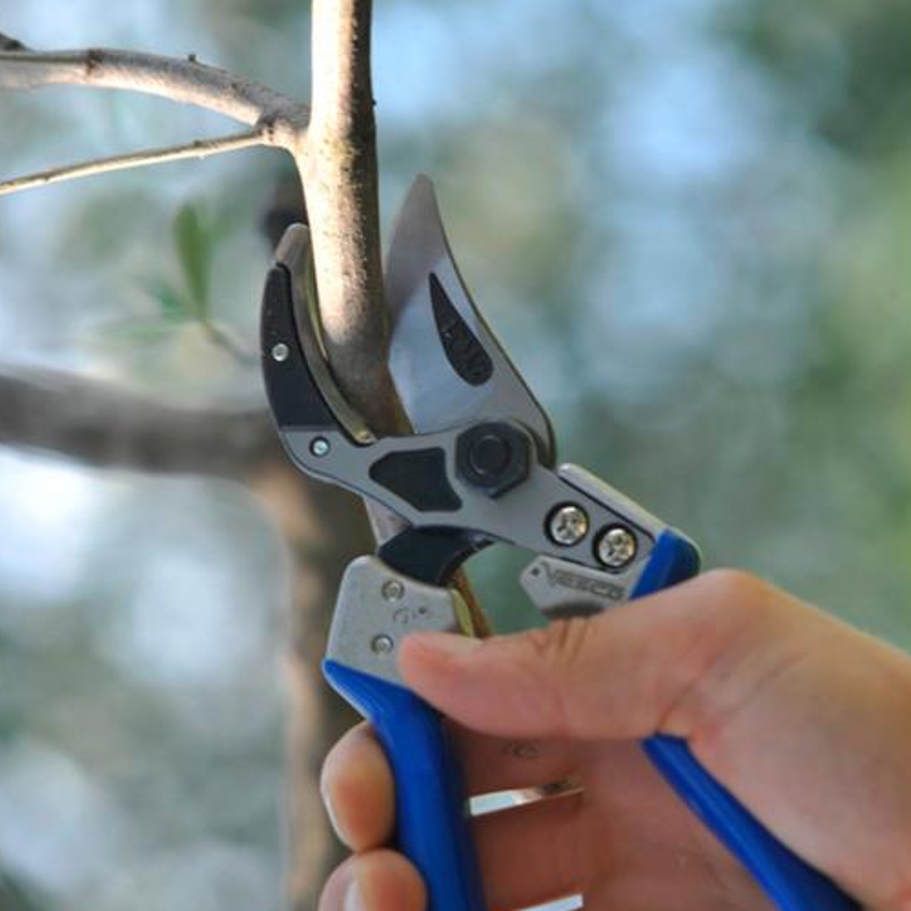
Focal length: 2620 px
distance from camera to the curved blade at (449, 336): 495 millimeters
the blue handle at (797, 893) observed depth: 468 millimeters
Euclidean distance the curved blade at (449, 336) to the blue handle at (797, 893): 122 millimeters
